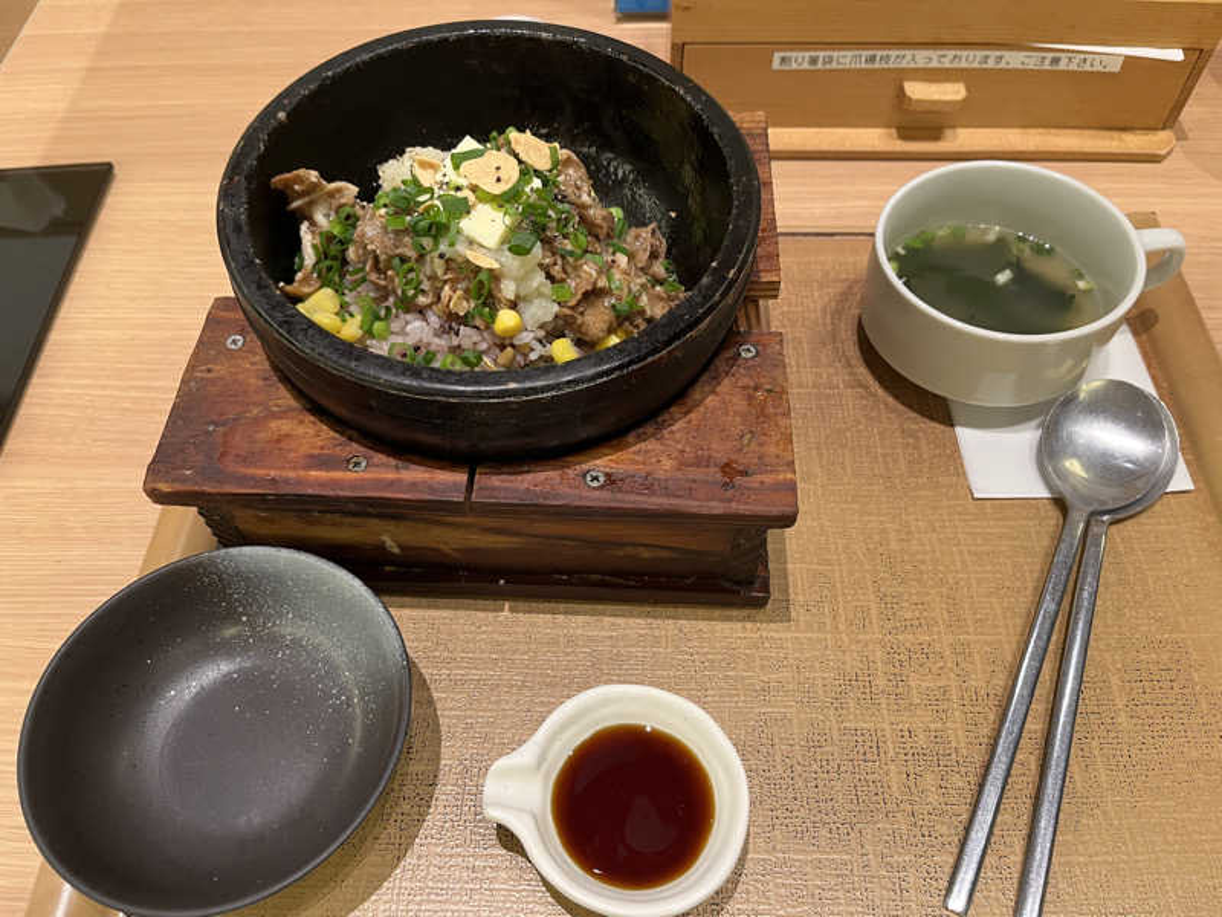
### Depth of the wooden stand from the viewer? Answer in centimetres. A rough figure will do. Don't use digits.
Thirty-five centimetres.

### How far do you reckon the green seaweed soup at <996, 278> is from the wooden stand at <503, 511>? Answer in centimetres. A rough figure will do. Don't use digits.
Twenty-one centimetres.

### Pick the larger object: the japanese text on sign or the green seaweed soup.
The japanese text on sign.

